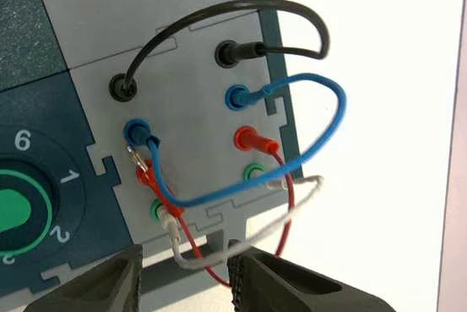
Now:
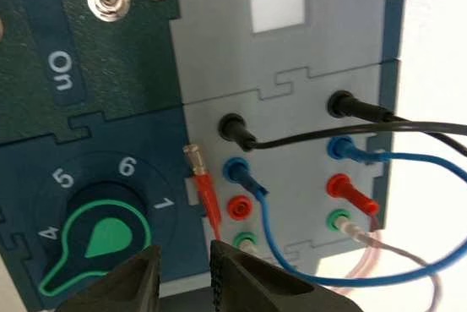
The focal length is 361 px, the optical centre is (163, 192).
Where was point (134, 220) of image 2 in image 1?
[33, 192]
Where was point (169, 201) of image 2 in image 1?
[74, 173]
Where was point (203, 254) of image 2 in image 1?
[123, 227]
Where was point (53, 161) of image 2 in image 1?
out of view
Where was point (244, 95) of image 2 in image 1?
[130, 53]
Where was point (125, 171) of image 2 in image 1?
[21, 145]
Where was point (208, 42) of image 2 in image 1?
[81, 3]
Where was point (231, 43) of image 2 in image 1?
[106, 2]
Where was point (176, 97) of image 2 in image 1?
[60, 62]
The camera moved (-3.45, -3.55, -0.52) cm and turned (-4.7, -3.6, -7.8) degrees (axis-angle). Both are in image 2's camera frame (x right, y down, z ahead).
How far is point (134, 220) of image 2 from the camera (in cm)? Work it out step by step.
Match in image 1: (33, 192)
Lens distortion: small
Without the rotation = (33, 192) rotated by (4.7, 3.6, 7.8) degrees = (61, 147)
Parallax in x = 61 - 134 = -73 px
Pixels from centre = 61 - 163 = -102 px
Depth = (focal length * move right - pixels from centre * move ahead) / parallax = (361 * (-3.45) - (-102) * (-0.52)) / (-73) = (-1245.45 - 53.04) / (-73) = -1298.49 / (-73) = 17.8 cm
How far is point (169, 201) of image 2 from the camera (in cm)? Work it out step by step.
Match in image 1: (74, 173)
Lens distortion: small
Without the rotation = (74, 173) rotated by (4.7, 3.6, 7.8) degrees = (102, 133)
Parallax in y = 133 - 201 = -68 px
Pixels from centre = 133 - 192 = -59 px
Depth = (focal length * move down - pixels from centre * move ahead) / parallax = (361 * (-3.55) - (-59) * (-0.52)) / (-68) = (-1281.55 - 30.68) / (-68) = -1312.23 / (-68) = 19.3 cm
